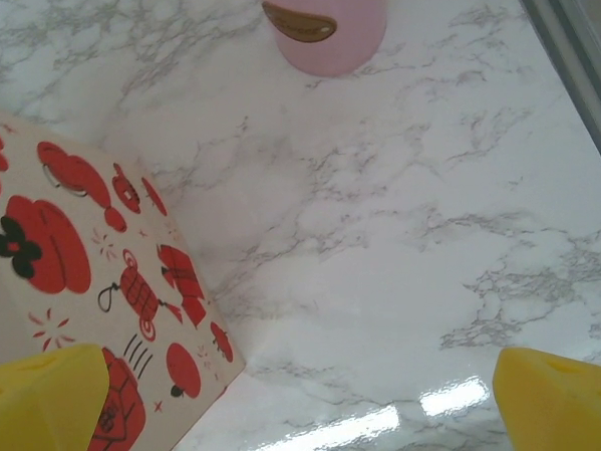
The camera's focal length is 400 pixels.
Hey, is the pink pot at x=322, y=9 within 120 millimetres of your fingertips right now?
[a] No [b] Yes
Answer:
a
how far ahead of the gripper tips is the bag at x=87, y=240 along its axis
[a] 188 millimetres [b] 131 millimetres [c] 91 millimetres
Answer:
b
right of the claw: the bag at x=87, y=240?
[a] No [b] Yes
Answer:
a
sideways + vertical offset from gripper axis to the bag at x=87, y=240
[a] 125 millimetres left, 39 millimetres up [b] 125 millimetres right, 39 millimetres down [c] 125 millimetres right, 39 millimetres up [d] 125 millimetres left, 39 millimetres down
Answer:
d
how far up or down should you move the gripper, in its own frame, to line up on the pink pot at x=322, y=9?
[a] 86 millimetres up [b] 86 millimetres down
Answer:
a
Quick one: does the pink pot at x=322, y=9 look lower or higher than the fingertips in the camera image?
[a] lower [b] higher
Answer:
b
